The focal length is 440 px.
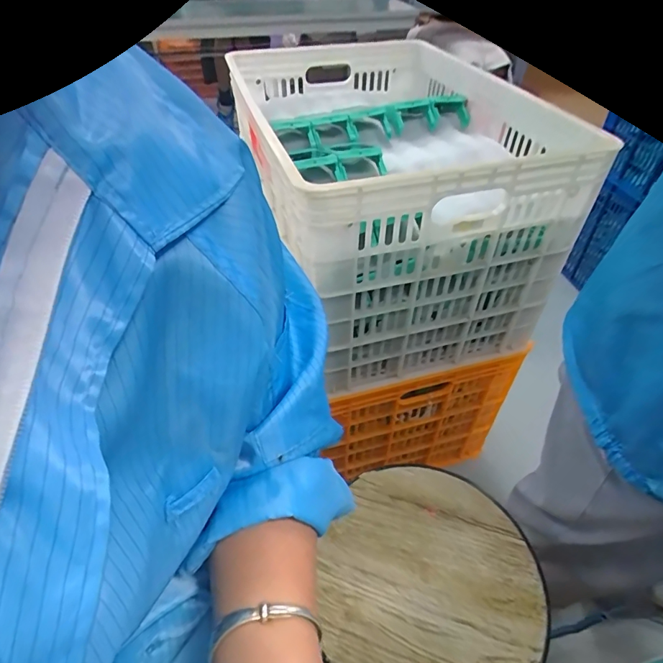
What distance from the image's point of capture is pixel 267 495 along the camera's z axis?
0.28m

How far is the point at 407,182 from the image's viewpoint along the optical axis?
54.4 centimetres

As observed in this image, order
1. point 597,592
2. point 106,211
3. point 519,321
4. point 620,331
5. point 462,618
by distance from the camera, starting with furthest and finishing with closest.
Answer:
point 519,321, point 597,592, point 462,618, point 620,331, point 106,211

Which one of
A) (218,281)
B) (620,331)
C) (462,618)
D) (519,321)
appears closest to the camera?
(218,281)

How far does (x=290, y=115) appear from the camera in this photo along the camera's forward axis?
1.02 metres

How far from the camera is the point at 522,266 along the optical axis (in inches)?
28.69

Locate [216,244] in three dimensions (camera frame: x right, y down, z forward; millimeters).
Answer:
(-51, -39, 195)

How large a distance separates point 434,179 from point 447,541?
1.481ft

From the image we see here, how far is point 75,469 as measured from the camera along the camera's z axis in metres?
0.14

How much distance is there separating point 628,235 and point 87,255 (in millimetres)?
379

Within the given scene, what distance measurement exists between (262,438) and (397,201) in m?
0.37

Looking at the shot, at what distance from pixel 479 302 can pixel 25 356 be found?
2.252 feet

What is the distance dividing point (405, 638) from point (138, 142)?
53.7 cm

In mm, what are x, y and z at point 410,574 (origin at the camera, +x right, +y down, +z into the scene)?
(94, 292, 524)

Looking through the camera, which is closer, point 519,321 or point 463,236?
point 463,236

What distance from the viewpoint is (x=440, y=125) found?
0.98 m

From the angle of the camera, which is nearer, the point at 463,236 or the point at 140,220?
the point at 140,220

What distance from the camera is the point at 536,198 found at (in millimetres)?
595

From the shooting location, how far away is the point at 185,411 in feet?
0.68

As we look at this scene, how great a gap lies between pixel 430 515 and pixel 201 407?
1.508 feet

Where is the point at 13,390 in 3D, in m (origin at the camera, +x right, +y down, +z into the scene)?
(-0.093, 0.017, 0.128)

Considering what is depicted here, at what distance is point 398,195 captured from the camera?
54.2 cm

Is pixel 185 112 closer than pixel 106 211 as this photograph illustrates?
No
